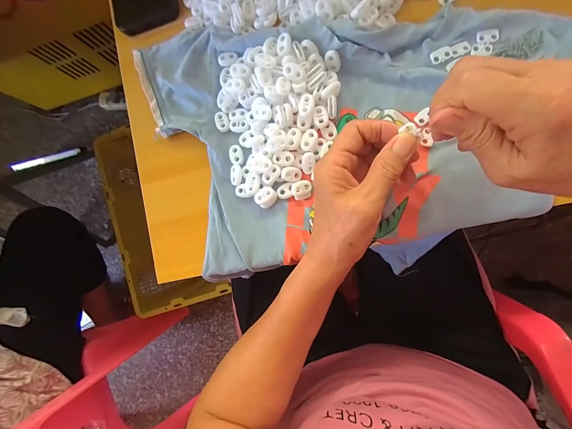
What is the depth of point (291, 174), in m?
0.26
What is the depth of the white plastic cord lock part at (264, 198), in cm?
27.2
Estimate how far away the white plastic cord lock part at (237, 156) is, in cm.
28.1
